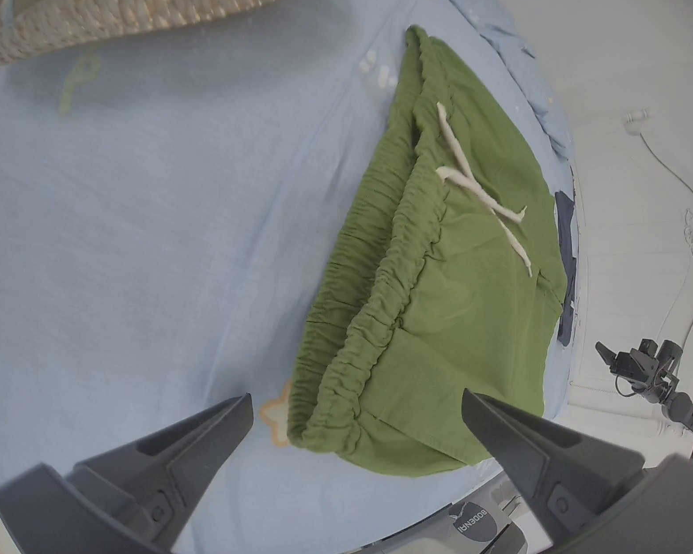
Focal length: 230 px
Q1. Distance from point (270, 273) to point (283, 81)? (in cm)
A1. Approx. 11.1 cm.

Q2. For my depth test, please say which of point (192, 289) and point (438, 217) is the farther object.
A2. Point (438, 217).

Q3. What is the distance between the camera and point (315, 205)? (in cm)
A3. Approx. 11.6 cm.

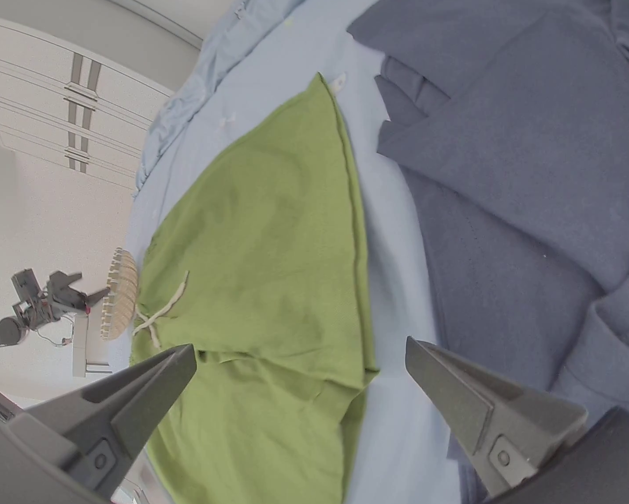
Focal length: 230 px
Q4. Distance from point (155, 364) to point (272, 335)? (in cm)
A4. Approx. 8.7 cm.

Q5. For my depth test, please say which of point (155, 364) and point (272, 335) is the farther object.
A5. Point (272, 335).

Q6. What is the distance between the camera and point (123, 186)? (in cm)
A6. Approx. 179.3 cm.

